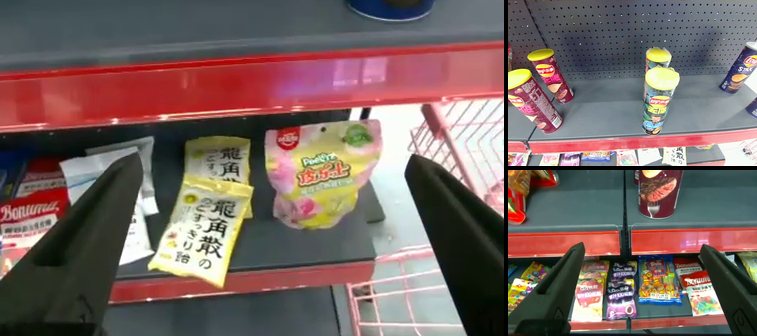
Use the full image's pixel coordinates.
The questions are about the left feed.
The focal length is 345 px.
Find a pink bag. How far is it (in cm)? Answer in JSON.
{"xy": [324, 172], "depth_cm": 51.8}
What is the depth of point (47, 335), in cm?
6.3
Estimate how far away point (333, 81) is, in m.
0.234
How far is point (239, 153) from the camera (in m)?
0.663
